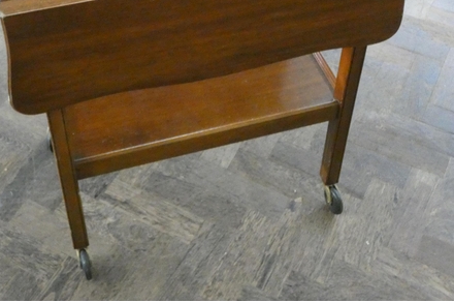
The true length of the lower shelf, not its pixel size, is 0.53 m.
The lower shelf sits 2.06 m from the camera.
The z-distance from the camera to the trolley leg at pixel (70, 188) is 1.97 m.
